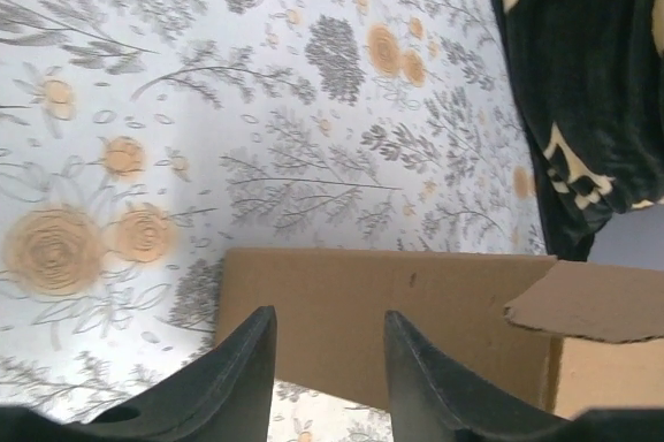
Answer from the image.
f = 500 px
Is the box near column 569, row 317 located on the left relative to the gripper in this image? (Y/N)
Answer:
N
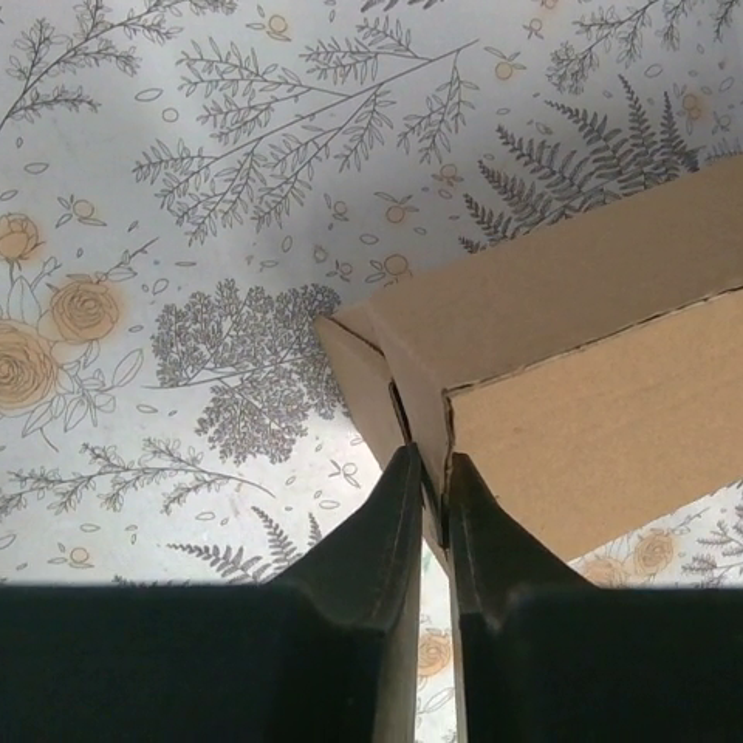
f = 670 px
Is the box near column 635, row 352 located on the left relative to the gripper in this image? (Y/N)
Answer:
N
